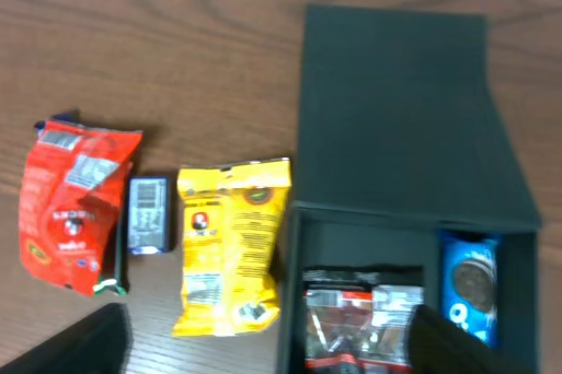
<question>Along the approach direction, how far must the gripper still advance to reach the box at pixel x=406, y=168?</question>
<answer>roughly 21.6 cm</answer>
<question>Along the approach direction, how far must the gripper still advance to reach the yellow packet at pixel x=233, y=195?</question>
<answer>roughly 23.5 cm</answer>
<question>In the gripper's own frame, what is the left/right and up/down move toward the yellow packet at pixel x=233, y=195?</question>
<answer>left by 2.9 cm and down by 7.5 cm</answer>
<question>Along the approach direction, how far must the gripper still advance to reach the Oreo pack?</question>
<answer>roughly 16.0 cm</answer>
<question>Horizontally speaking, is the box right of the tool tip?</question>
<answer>yes</answer>
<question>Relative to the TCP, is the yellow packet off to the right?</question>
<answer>no</answer>
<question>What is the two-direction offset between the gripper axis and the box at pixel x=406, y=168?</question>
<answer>right by 12.3 cm and down by 4.1 cm</answer>
